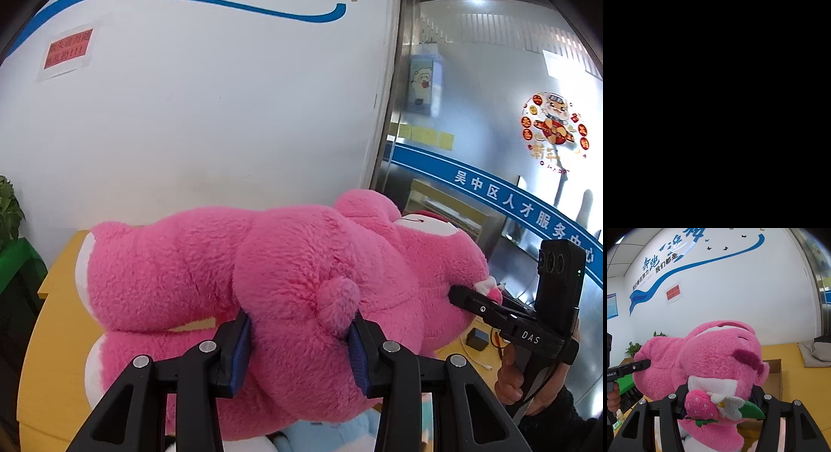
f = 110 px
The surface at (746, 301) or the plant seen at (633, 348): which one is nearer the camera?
The surface at (746, 301)
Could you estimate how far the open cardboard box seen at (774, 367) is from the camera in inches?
~18.7 inches
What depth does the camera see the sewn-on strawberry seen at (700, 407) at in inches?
~2.5 inches
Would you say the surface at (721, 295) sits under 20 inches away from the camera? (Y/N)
N
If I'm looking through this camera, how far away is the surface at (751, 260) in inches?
~27.4 inches
